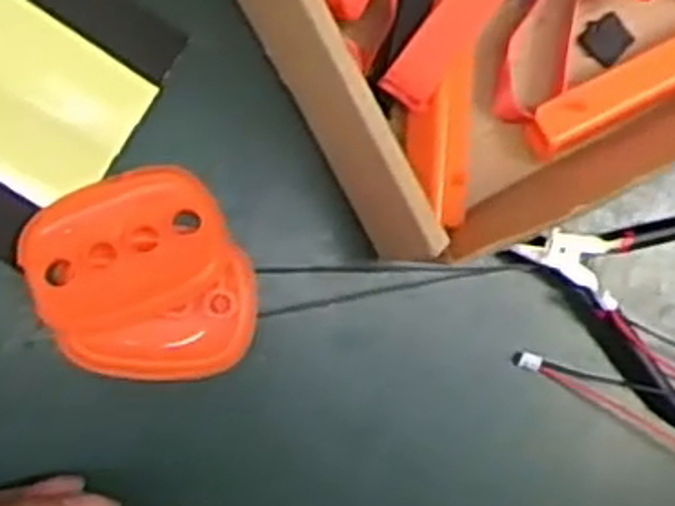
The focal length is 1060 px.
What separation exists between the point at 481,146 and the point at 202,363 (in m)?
0.120

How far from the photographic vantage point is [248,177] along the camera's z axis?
14.00 inches

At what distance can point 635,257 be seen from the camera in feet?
1.226

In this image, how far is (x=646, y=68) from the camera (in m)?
0.356

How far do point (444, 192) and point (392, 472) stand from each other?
9.6 cm

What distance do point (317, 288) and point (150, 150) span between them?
0.234 feet

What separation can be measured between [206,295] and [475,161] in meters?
0.104

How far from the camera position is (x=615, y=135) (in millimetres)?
359

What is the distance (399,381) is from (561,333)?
60 millimetres

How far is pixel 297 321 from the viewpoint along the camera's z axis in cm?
35.4

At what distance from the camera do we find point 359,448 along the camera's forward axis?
354 millimetres

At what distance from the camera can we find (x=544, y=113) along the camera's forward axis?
34.9cm

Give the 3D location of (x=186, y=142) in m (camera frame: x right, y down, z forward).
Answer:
(-0.050, -0.036, 0.352)

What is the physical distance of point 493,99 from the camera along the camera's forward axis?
364 millimetres

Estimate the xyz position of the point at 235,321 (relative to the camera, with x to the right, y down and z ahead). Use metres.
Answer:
(-0.033, 0.022, 0.342)

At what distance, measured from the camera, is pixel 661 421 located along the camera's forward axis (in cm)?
37.6

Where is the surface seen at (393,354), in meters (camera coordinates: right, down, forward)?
(0.019, 0.034, 0.358)

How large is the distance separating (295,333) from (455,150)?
0.080 meters
